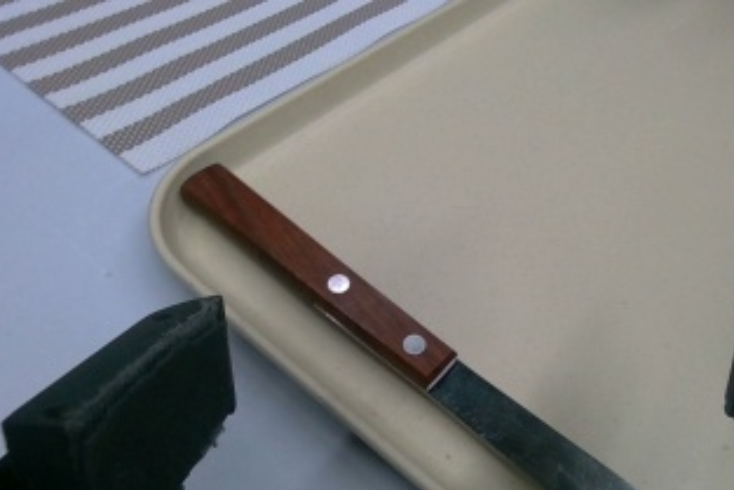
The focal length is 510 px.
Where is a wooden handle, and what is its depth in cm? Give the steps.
Pixel: (216, 193)
Opposite edges: (303, 290), (331, 255)
Size in pixels = √((331 - 303)² + (290 - 255)²) = 45 px
Real size ≈ 1.3 cm
Distance from the camera = focal length · real size / size in pixels = 510 · 1.3 / 45 = 14.7 cm
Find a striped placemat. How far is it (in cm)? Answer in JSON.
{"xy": [155, 69], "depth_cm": 20.4}
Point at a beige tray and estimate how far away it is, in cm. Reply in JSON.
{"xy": [603, 167], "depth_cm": 19.7}
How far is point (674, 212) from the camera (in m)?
0.188
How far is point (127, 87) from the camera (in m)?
0.196
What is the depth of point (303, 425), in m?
0.131
